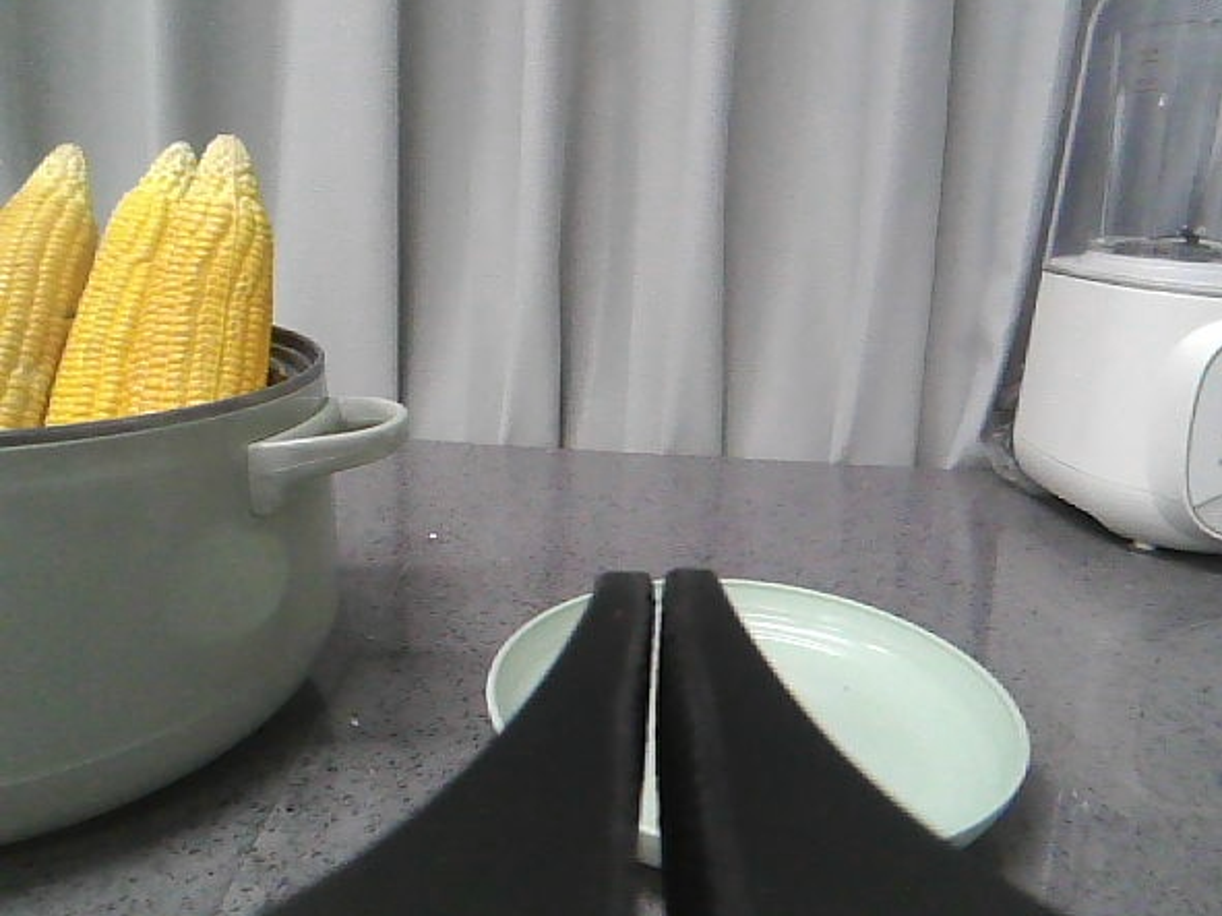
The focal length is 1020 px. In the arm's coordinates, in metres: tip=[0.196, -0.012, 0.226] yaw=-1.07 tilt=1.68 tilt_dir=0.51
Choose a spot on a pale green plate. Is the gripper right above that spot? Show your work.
Pale green plate: at (871, 695)
Where the gripper would land: below the picture
Error right in the picture ≈ 0.095 m
Error up in the picture ≈ 0.266 m
Picture right, in the arm's axes = (cos(yaw), sin(yaw)) = (cos(-1.07), sin(-1.07)) = (0.480, -0.877)
Picture up, in the arm's axes = (-sin(yaw), cos(yaw)) = (0.877, 0.480)
Move = error right × picture right + error up × picture up = 0.095 × (0.480, -0.877) + 0.266 × (0.877, 0.480) = (0.279, 0.044) m
Target = tip + move = (0.196, -0.012) + (0.279, 0.044) = (0.475, 0.032) m
Length of the move = √(0.279² + 0.044²) = 0.282 m
Lined up (within 0.02 m)? 0.282 ≥ 0.02, so no
